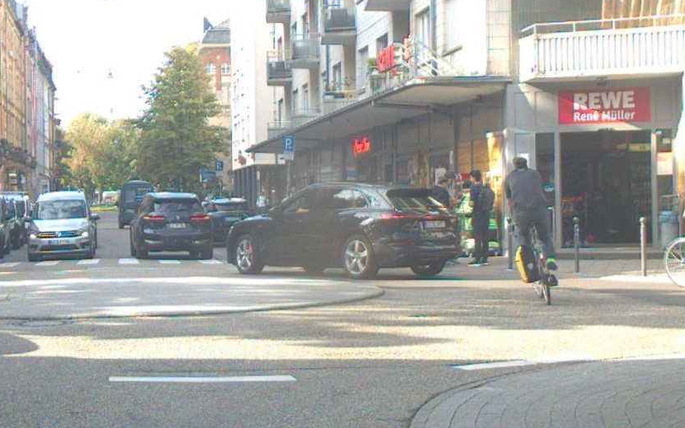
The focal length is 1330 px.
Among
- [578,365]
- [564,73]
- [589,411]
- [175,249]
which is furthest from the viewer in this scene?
[175,249]

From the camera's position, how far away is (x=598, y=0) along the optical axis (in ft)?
95.0

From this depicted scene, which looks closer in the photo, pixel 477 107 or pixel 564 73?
pixel 564 73

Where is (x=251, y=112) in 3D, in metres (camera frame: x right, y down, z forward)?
(-5.46, -5.79, 79.80)

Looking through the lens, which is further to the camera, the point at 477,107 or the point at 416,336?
the point at 477,107

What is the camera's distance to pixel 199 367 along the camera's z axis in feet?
37.8

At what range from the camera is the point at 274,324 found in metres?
14.6

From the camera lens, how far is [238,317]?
15419mm

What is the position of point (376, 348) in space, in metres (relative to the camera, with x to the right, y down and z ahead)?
(0.31, 1.20, 12.68)

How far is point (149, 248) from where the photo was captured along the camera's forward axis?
33535mm

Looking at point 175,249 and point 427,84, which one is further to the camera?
point 175,249

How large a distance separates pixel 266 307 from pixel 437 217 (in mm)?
6978

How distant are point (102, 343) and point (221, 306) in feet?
10.9

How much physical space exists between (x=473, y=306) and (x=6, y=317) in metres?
5.74

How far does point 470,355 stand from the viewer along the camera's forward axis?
40.8ft

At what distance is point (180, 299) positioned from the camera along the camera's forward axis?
56.1ft

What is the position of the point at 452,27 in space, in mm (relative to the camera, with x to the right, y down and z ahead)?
(2564, -4185, 31823)

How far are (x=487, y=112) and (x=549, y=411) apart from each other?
21405 mm

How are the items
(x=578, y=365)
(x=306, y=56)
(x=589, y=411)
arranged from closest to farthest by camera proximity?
(x=589, y=411) → (x=578, y=365) → (x=306, y=56)

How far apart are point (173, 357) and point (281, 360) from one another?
988 millimetres

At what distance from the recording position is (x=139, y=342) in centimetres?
1309

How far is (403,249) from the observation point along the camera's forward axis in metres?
22.4

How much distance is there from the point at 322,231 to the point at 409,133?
14812 mm
